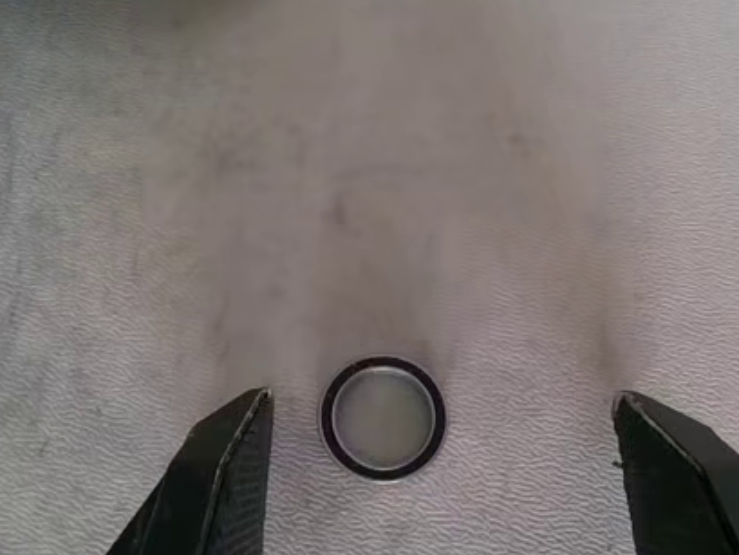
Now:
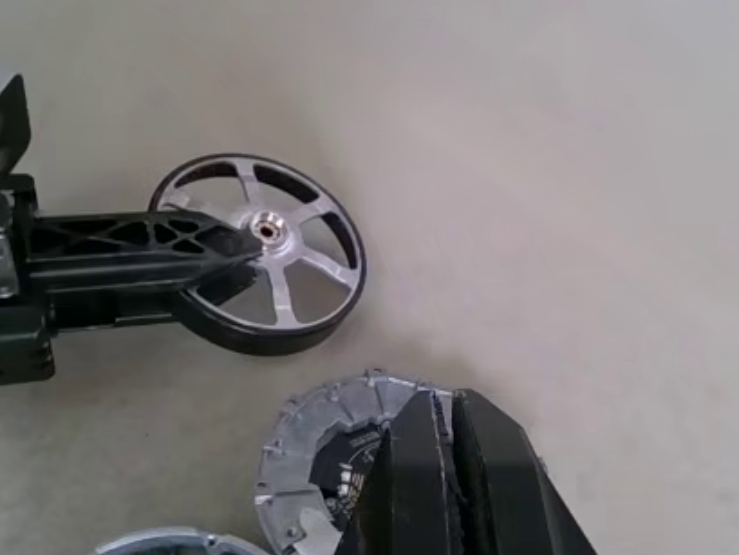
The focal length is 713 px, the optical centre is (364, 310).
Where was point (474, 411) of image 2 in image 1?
on the gripper
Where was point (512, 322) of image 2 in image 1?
out of view
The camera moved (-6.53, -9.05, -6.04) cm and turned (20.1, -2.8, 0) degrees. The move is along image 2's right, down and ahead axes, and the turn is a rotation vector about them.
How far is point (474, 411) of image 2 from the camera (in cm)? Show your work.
Match in image 1: it moves with the camera, so can't triangulate
Depth ~ 8.8 cm
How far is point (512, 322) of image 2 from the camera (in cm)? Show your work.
Match in image 1: out of view, so can't triangulate
Depth ~ 27.7 cm
